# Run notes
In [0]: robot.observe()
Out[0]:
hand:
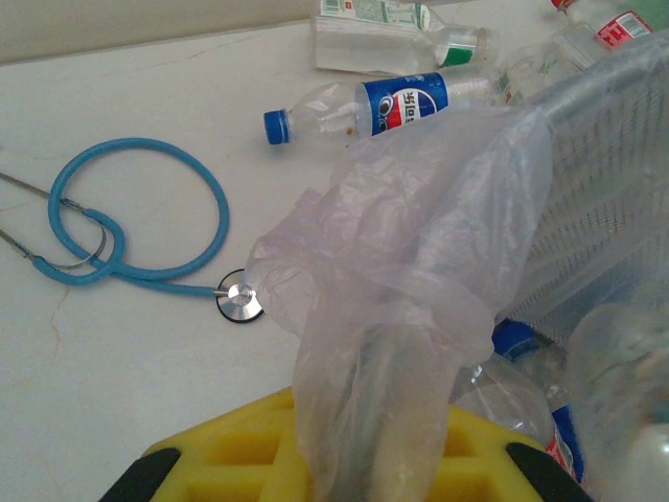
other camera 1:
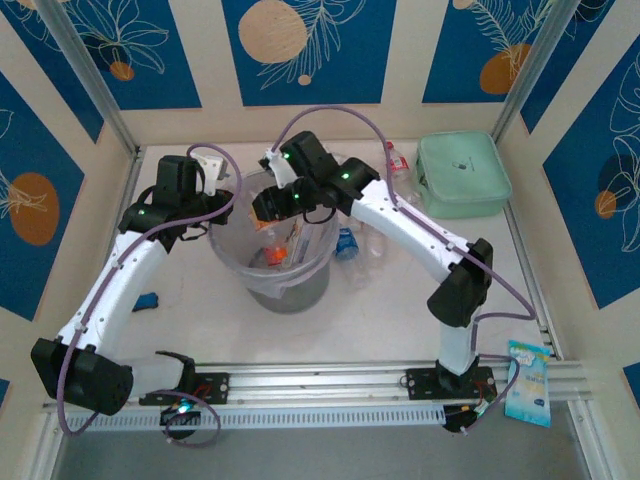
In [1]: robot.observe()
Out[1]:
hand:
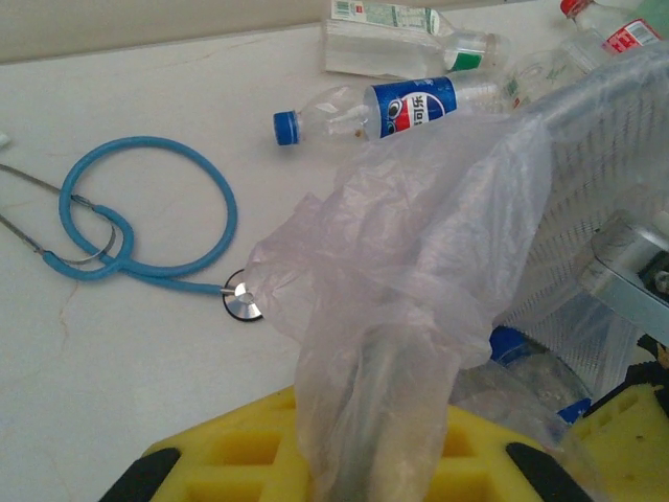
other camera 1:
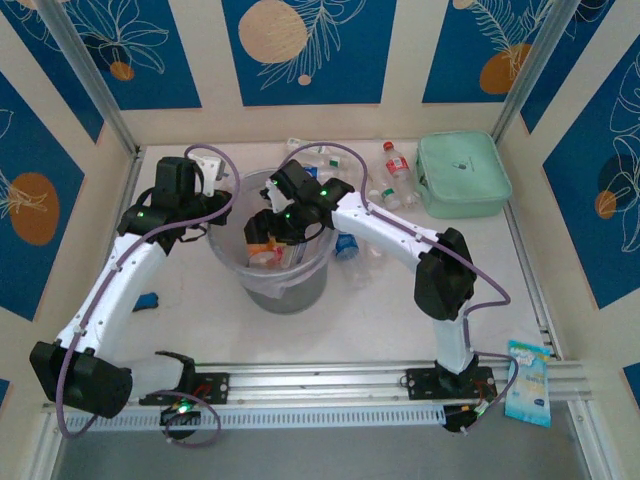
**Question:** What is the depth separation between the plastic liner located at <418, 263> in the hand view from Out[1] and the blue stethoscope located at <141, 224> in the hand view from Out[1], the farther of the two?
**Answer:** Close to 11.3 in.

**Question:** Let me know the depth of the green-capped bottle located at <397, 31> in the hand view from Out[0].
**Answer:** The camera is 16.2 in from the green-capped bottle located at <397, 31> in the hand view from Out[0].

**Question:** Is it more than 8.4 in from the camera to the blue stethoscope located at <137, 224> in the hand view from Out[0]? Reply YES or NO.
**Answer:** YES

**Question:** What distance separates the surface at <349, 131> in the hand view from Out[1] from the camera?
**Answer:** Its depth is about 14.7 in.

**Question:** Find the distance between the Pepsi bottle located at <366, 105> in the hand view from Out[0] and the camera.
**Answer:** Maybe 14.6 in.

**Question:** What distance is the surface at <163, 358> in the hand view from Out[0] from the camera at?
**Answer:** 12.9 in.

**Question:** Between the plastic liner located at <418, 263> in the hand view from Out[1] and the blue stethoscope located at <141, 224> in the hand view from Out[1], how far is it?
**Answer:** Around 13.6 in, point to point.

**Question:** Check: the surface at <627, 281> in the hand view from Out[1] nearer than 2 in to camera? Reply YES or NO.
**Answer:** NO

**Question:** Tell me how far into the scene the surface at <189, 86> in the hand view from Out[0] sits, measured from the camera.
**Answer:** 16.8 in from the camera.

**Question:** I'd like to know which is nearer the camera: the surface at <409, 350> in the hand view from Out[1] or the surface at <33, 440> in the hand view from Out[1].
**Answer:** The closer one is the surface at <409, 350> in the hand view from Out[1].

